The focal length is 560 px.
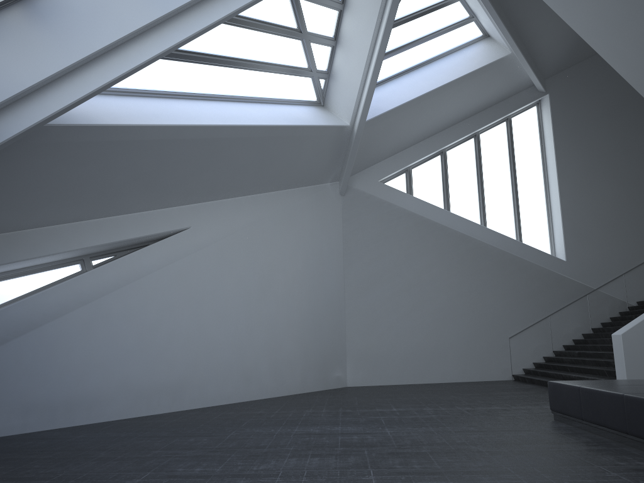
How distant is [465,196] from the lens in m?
18.5

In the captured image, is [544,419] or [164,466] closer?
[164,466]

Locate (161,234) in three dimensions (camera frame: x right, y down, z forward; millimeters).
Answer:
(-3212, -132, 11148)

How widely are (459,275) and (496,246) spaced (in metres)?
1.65

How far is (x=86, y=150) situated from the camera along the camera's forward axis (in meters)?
8.86

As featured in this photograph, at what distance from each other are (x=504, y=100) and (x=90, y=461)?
16996 mm

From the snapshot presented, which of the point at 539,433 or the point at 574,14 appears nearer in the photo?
the point at 539,433

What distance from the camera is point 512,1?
1518 cm

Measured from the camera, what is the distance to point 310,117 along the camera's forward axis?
1397 centimetres

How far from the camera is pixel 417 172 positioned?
18219 mm

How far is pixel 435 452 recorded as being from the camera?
6.12 meters

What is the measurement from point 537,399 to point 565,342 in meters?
7.11

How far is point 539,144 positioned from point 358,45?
9.17m

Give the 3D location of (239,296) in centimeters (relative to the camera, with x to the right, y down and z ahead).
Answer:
(-184, 123, 1247)

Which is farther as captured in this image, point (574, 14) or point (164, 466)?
point (574, 14)

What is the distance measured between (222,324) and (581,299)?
1227 cm

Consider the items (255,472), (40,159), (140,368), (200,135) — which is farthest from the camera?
(200,135)

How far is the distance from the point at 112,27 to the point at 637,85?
10.6 metres

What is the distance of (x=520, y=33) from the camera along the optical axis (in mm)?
16482

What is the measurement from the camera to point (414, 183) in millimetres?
18107

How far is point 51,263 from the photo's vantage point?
961 cm

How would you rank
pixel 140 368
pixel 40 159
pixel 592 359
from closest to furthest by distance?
pixel 40 159 → pixel 140 368 → pixel 592 359

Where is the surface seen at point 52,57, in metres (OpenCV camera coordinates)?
(-3.59, -2.45, 7.44)
